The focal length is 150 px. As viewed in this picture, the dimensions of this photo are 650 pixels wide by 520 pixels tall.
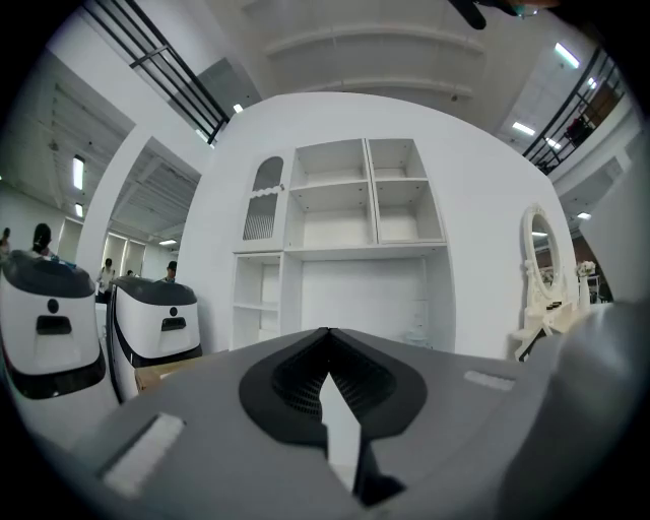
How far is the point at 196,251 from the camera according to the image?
1.11m

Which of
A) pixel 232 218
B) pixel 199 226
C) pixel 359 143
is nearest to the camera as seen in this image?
pixel 359 143

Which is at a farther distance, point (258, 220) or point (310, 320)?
point (310, 320)

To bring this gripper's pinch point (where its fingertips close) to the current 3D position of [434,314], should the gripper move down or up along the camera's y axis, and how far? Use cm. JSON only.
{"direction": "down", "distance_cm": 22.2}

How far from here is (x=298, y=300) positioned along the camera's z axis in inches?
30.70

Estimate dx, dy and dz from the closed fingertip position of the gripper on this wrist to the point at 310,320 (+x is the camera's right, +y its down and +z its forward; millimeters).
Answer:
(-101, 298, 693)

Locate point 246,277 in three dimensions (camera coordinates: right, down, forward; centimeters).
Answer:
(-43.0, 11.1, 75.2)

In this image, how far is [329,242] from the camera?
0.86m

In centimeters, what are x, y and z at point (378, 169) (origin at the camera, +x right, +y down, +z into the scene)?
(33.6, -58.0, 90.0)

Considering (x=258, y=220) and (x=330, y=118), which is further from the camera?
(x=330, y=118)

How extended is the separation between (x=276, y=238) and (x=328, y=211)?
393 millimetres

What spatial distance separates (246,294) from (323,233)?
1.797 ft

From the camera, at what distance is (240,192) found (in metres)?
1.11

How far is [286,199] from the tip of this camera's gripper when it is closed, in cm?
69.2

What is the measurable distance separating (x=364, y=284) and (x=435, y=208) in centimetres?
49.8

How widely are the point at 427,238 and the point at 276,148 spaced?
1346mm

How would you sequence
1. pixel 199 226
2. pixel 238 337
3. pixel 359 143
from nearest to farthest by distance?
pixel 238 337 < pixel 359 143 < pixel 199 226

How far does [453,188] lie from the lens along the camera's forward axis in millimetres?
764

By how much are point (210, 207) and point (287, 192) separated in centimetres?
101.8

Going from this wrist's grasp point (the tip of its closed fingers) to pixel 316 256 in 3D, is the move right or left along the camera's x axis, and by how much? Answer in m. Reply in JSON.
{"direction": "left", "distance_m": 0.061}

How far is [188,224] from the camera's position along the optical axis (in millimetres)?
1239

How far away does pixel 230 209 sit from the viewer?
3.589 feet

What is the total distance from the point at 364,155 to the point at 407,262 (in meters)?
0.60

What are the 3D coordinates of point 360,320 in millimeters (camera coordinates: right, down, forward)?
(170, 331, 750)

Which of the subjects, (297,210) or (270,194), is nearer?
(270,194)

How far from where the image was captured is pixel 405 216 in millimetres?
804

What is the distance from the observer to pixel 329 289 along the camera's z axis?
817 mm
